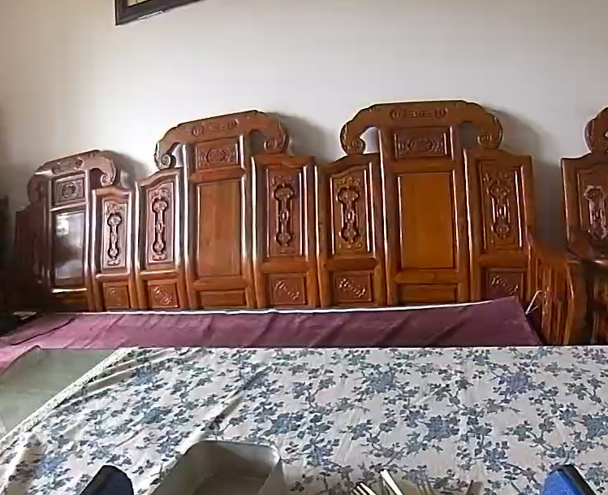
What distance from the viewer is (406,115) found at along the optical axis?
1574 mm

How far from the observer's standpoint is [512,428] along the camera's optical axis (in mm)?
618

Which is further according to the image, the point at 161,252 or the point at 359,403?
the point at 161,252

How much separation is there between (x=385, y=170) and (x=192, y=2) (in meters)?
0.987

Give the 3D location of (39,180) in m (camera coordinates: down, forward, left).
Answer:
(-0.337, 2.005, 1.176)

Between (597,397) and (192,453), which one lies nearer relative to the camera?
(192,453)

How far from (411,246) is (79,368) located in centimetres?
104.4

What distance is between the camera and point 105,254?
189.8 cm

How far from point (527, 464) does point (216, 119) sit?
1540 mm

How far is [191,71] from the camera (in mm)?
1790

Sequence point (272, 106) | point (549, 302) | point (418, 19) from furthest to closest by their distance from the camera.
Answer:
point (272, 106), point (418, 19), point (549, 302)

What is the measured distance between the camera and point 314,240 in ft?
5.436

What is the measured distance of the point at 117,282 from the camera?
1872 mm

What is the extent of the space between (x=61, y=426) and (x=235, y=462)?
1.267ft

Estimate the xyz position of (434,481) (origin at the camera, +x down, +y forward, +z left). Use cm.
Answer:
(27.6, 53.4, -15.5)

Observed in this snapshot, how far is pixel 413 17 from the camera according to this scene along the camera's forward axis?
1554 mm

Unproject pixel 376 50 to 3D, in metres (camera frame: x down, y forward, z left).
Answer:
(-0.679, 1.608, -0.233)

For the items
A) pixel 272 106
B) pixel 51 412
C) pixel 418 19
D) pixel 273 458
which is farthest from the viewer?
pixel 272 106

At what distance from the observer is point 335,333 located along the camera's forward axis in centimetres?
134.8

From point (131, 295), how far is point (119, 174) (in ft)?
1.600

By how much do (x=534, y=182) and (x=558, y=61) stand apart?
1.430ft

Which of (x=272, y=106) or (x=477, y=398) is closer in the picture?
(x=477, y=398)

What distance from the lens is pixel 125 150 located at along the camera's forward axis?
191.3cm
